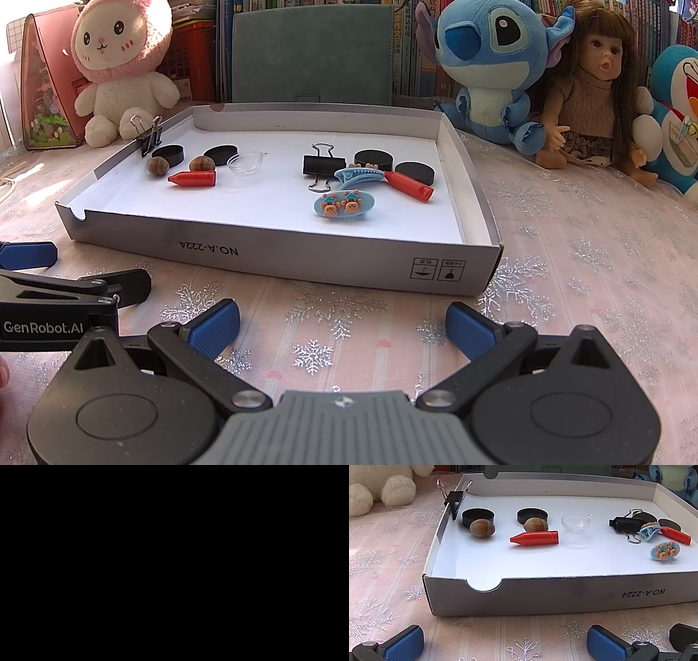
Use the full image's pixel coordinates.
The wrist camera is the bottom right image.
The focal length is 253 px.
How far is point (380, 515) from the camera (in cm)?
29.2
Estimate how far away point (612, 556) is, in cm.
22.1
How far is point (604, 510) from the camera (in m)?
0.305
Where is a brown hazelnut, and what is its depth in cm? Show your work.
Location: (482, 528)
Edges: (469, 528), (494, 528)
Span in the image = 494 - 469 = 25 px
Physical span: about 2.3 cm
Distance = focal length * physical span / span in the image = 253 * 2.3 / 25 = 23.3 cm
